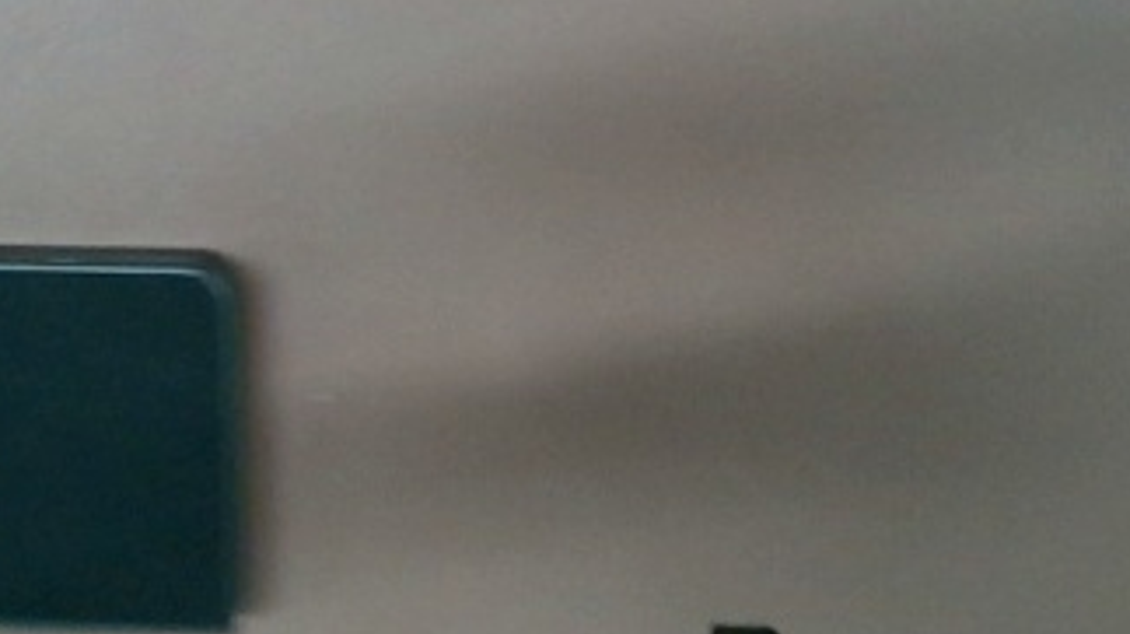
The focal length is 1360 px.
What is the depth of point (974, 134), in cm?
28.2
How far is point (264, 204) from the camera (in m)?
0.289
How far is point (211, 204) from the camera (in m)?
0.289
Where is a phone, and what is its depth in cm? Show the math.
Position in the image: (71, 436)
Edge pixels: (73, 250), (73, 628)
Size in the image = 628 − 250 = 378 px
Real size ≈ 8.2 cm
Distance from the camera = focal length × real size ÷ size in the image = 1360 × 8.2 ÷ 378 = 29.5 cm
